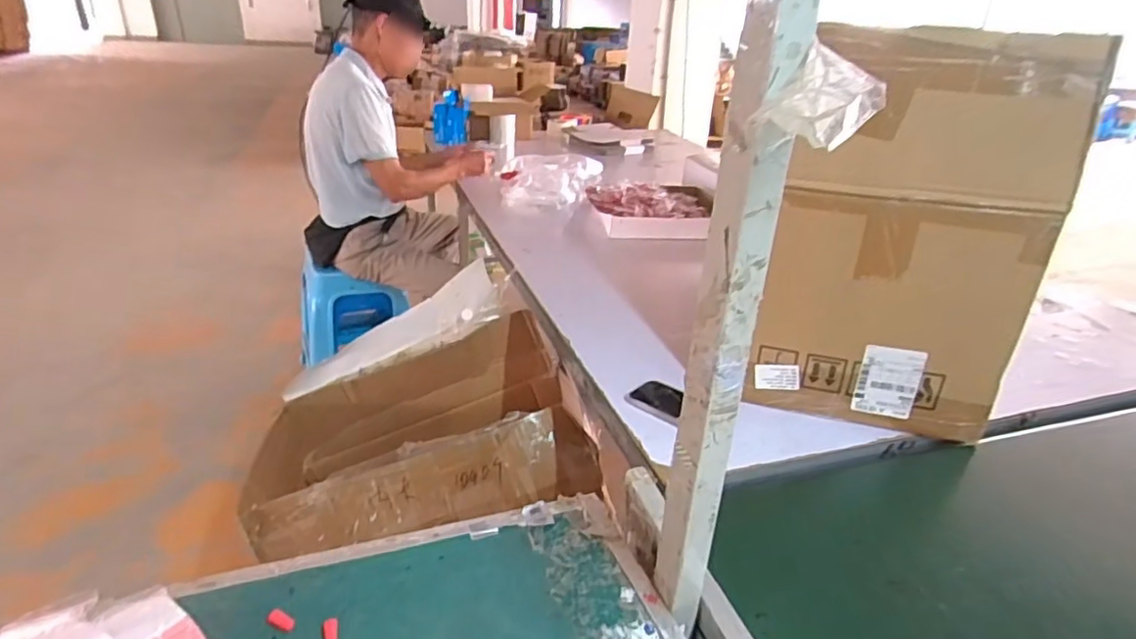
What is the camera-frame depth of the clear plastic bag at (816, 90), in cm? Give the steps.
Edges: (751, 118), (885, 84)
Actual size across the view ≈ 8.1 cm
Apparent size = √((885 − 751)² + (118 − 84)²) = 138 px
Focal length ≈ 620 px
Depth = focal length × actual size / apparent size = 620 × 8.1 / 138 = 36.4 cm
